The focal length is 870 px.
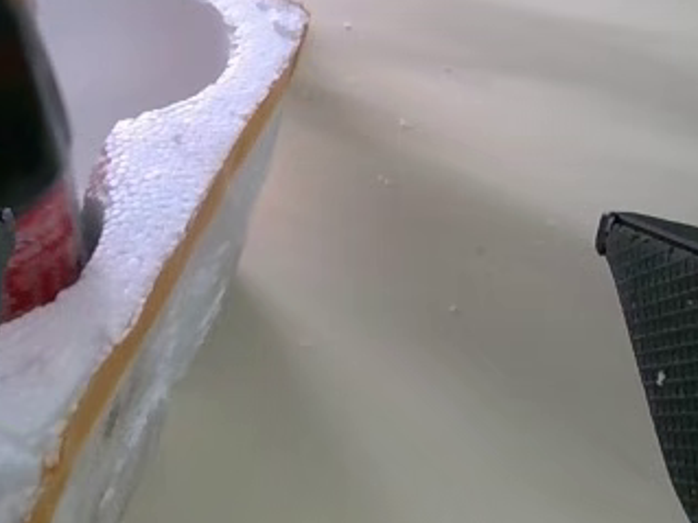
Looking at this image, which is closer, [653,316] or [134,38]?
[653,316]

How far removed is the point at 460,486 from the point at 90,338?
0.445ft

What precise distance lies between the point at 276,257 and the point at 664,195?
167 mm

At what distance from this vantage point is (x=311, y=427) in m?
0.248

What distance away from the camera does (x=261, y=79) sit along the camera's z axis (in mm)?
202

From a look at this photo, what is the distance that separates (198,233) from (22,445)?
0.062 metres

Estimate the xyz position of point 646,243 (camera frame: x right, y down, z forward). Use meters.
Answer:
(0.032, -0.002, 0.098)

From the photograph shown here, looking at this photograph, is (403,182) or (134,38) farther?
(403,182)

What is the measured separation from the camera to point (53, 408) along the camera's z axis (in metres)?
0.130

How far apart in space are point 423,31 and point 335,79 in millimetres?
72

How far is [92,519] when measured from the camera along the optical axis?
18.8 cm

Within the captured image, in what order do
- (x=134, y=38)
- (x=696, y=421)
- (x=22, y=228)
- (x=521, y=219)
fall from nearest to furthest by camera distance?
(x=696, y=421) → (x=22, y=228) → (x=134, y=38) → (x=521, y=219)

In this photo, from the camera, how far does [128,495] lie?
211 mm

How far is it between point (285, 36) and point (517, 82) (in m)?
0.215

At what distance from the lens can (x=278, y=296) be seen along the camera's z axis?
11.03 inches

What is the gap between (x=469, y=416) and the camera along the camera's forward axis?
0.262 metres

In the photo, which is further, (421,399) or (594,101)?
(594,101)

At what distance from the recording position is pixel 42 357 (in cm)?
13.6

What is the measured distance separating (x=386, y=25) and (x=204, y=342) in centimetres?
22.5

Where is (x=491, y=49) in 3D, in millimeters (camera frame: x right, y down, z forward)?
(69, -104, 427)

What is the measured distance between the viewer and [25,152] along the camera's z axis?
0.486 feet

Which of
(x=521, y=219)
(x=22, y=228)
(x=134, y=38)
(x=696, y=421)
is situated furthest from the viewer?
(x=521, y=219)

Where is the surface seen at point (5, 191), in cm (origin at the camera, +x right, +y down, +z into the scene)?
(-6.1, -1.2, 14.7)
